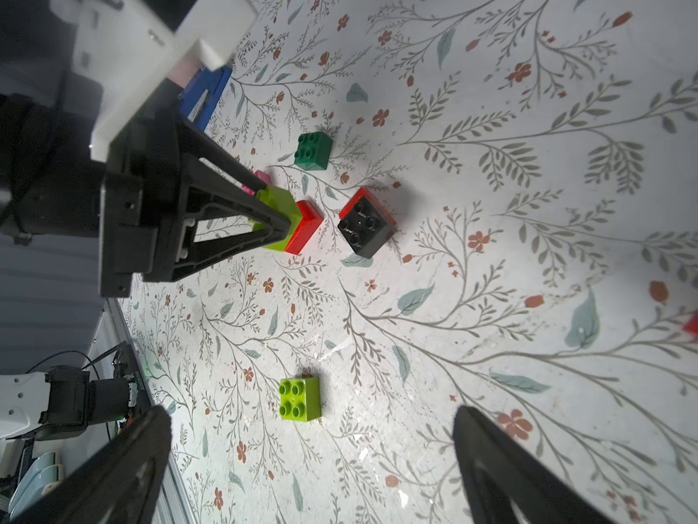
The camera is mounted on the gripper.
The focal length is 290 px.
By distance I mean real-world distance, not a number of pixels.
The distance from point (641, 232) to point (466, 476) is 161 millimetres.
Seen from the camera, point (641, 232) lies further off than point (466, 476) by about 79 millimetres.
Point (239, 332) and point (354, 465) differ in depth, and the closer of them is point (354, 465).
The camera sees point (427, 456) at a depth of 211 millimetres.
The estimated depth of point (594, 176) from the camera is 189 millimetres.
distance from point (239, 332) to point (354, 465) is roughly 189 millimetres
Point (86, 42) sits 105 millimetres from the camera.
